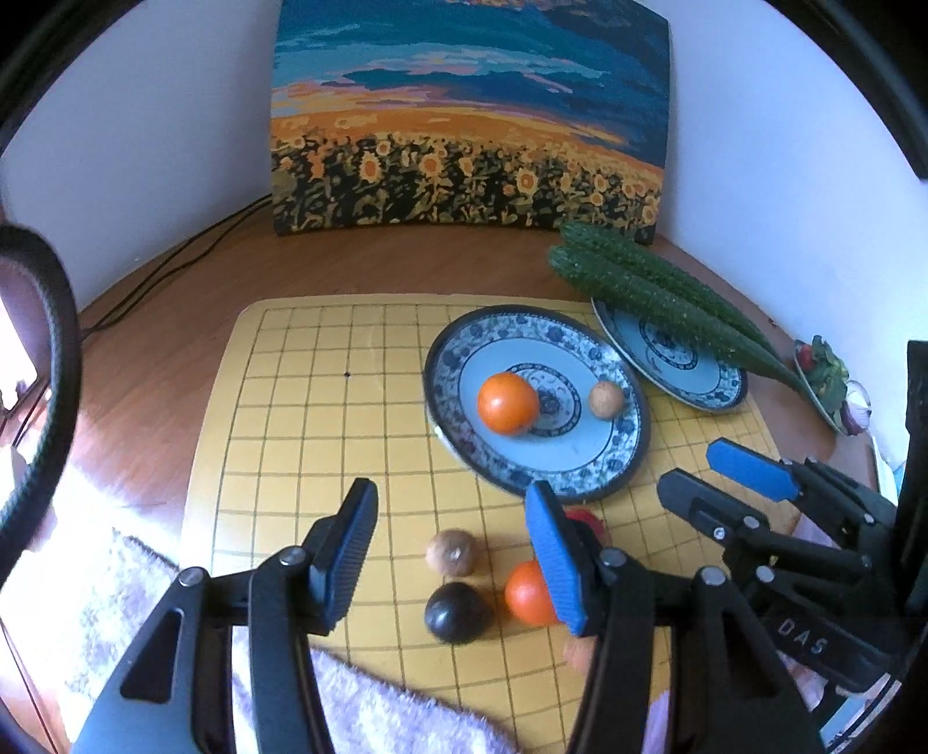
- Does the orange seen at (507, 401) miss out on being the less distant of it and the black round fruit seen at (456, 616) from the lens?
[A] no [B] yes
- B
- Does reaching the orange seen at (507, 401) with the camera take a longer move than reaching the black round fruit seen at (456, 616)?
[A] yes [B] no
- A
